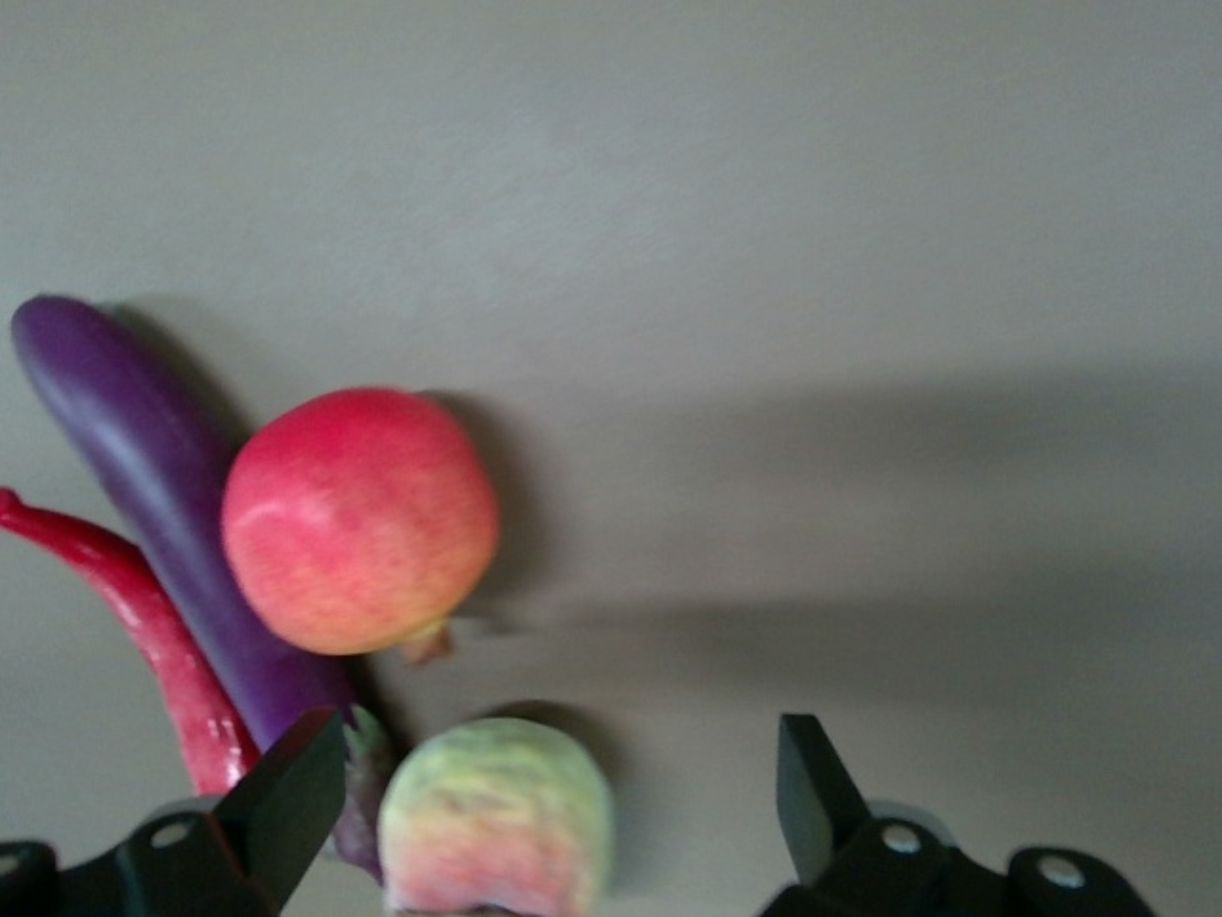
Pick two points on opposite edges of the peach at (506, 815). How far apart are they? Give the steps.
Physical size ~ 7.3 cm
Edges: (381, 812), (612, 819)
Apparent size = sqrt((612 - 381)**2 + (819 - 812)**2) = 231 px
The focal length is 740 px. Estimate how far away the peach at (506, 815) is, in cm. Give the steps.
Distance = focal length * physical size / apparent size = 740 * 7.3 / 231 = 23.4 cm
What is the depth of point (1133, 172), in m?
0.200
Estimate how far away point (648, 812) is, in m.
0.268
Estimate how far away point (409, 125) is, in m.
0.237
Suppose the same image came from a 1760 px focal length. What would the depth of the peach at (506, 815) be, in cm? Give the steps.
Distance = focal length * physical size / apparent size = 1760 * 7.3 / 231 = 55.6 cm
